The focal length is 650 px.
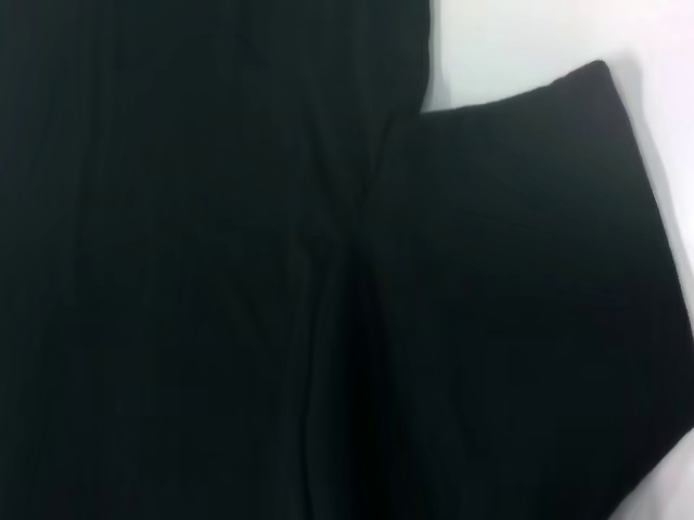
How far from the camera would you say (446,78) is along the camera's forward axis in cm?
28.4

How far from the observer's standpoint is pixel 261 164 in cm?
32.7

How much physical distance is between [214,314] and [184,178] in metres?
0.085

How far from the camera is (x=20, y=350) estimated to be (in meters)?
0.400

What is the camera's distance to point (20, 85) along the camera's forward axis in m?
0.492

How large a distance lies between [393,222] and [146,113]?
0.631 ft

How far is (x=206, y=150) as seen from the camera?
13.92 inches

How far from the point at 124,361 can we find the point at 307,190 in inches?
5.45

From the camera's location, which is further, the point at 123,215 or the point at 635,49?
the point at 123,215

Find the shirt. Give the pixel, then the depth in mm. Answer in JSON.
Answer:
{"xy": [218, 272], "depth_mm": 320}

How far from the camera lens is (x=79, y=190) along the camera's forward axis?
40.8cm

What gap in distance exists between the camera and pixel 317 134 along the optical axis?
313 mm

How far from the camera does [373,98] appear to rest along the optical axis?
0.303 meters

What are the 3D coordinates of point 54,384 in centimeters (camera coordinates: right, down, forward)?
(-16.9, 6.9, 37.5)

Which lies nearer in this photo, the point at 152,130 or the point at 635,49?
the point at 635,49

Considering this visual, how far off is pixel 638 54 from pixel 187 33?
0.256 metres

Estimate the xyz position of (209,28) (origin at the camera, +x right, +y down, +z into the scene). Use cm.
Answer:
(-8.2, -13.3, 37.7)

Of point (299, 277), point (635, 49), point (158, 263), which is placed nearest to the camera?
point (635, 49)
